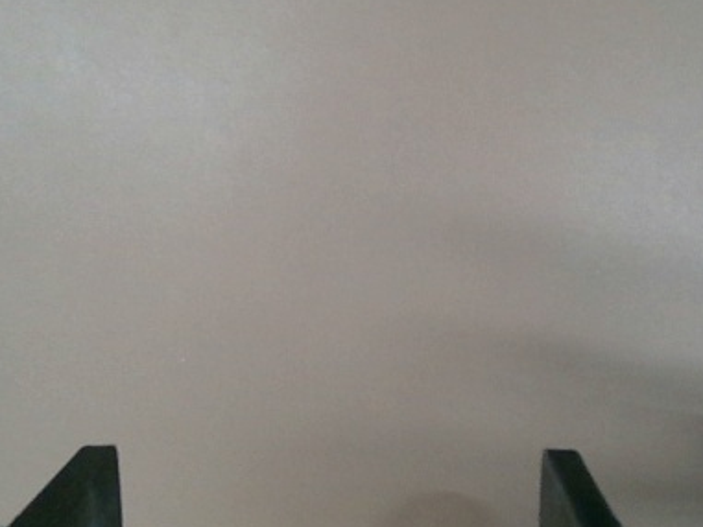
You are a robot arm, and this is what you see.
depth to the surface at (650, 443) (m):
0.59
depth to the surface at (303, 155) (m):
0.55
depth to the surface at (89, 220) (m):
0.56
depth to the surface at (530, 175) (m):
0.56
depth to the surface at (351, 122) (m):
0.55
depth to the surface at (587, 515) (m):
0.12
